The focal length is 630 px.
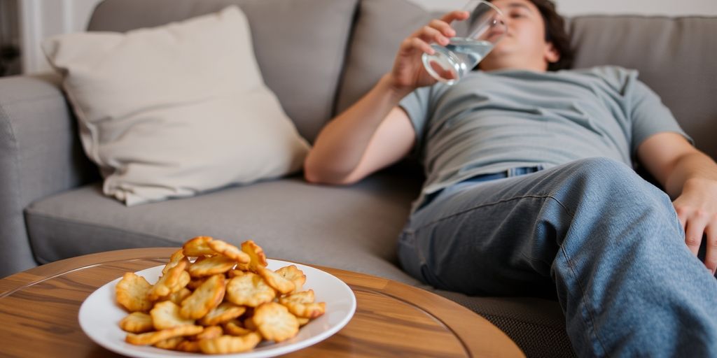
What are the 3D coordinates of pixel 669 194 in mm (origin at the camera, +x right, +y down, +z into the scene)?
(607, 29, 1234)

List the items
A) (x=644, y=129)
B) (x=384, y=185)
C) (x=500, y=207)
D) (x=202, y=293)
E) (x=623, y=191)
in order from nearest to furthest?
(x=202, y=293), (x=623, y=191), (x=500, y=207), (x=644, y=129), (x=384, y=185)

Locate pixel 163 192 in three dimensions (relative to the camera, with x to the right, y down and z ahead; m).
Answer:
(-0.46, 0.03, 1.48)

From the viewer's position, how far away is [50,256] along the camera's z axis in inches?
56.7

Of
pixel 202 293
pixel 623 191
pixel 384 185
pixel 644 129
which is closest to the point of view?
pixel 202 293

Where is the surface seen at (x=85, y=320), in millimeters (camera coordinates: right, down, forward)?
(-265, 137, 611)

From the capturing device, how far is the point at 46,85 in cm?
158

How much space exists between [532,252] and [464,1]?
1.53m

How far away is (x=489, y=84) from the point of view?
57.6 inches

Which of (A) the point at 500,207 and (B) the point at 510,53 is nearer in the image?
(A) the point at 500,207

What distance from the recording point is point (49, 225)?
4.66 feet

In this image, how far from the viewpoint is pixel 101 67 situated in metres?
1.54

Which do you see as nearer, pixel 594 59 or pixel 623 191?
pixel 623 191

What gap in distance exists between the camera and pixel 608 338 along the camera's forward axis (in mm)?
655

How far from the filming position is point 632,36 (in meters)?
1.56

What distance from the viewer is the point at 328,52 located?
1804mm

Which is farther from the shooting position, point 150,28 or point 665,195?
point 150,28

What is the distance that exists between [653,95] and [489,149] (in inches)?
18.1

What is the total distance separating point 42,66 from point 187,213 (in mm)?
2030

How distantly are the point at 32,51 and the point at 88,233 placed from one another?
2.01 m

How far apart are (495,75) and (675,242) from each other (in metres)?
0.85

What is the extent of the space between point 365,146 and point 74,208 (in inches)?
26.5

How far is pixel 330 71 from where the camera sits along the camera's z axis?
5.90ft
